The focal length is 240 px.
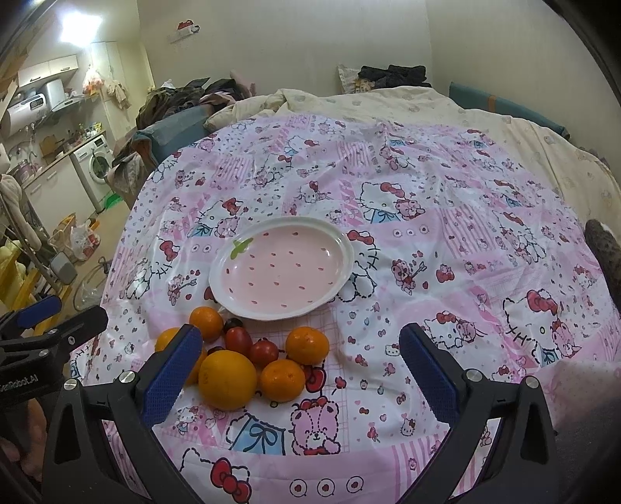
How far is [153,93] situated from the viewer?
696 mm

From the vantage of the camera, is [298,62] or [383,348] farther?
[298,62]

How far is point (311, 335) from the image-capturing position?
8.98 inches

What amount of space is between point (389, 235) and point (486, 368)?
23.6cm

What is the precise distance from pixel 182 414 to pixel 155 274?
0.223 metres

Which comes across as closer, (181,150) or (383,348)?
(383,348)

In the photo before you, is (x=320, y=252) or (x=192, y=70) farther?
(x=192, y=70)

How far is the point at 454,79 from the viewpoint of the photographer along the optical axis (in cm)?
99.6

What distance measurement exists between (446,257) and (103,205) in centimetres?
306.0

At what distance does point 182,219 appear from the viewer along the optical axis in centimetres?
44.3

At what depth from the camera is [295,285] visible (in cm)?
32.0

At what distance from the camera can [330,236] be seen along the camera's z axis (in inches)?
14.03

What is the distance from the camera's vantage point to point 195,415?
0.630ft

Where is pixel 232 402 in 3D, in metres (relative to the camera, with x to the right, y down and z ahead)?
(-0.063, 0.133, 0.187)

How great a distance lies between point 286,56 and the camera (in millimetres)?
1183

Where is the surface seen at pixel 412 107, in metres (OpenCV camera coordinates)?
(0.554, -0.751, 0.925)

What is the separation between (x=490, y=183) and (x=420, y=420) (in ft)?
1.742

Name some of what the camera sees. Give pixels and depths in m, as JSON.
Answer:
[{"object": "cream duvet", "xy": [484, 117], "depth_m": 0.676}, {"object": "pink cloth", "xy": [427, 193], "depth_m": 0.389}]
